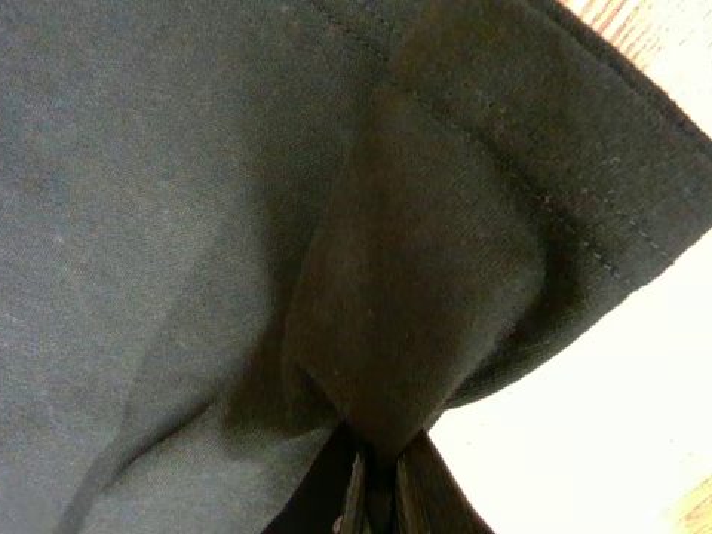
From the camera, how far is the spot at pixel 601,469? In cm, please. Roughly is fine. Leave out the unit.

16

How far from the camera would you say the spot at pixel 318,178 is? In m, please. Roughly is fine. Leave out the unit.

0.12

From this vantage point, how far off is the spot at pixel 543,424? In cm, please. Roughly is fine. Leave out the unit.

15

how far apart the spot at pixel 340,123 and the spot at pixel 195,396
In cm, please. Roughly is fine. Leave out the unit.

10

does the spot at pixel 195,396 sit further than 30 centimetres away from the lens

no

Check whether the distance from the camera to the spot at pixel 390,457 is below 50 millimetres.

no

